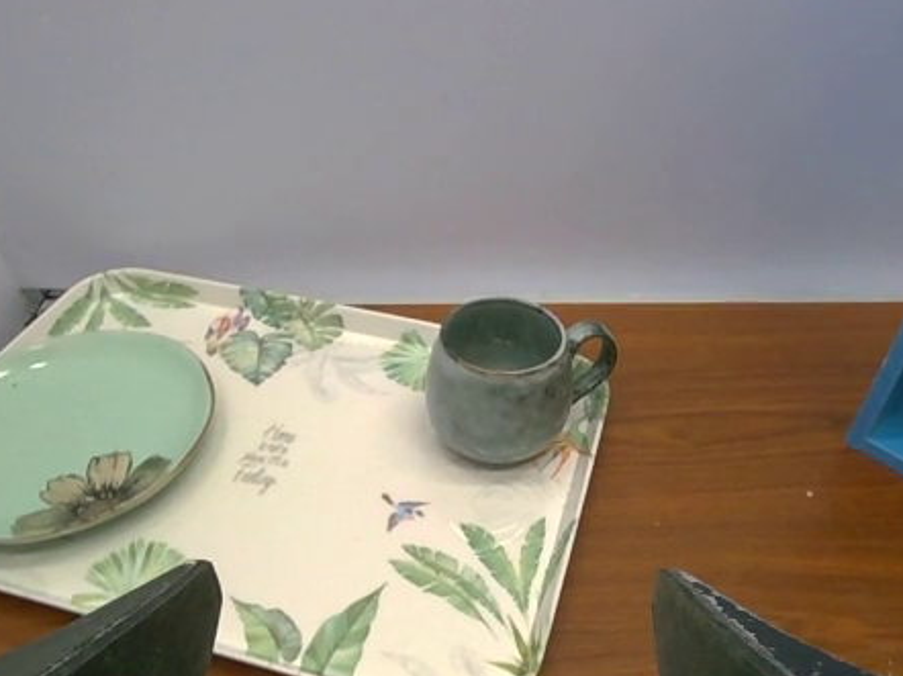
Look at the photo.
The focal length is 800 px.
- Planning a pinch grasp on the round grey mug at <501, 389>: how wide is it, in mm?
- Maybe 97 mm.
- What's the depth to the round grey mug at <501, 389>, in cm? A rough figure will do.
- The camera is 48 cm from the round grey mug at <501, 389>.
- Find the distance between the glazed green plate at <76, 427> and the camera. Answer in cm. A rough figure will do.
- That's 54 cm.
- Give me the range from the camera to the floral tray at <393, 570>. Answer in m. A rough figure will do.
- I'd say 0.48 m.
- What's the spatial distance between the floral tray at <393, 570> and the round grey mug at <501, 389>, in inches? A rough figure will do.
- Looks like 5 in.
